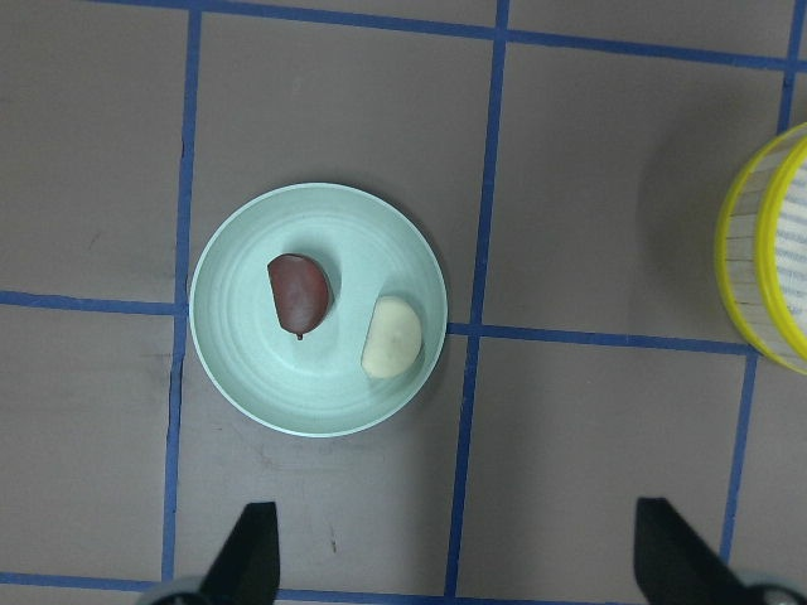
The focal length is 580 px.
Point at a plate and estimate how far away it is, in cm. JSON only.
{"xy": [307, 387], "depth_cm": 48.5}
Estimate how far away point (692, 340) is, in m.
0.500
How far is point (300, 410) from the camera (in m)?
0.480
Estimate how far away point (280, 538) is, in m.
0.499
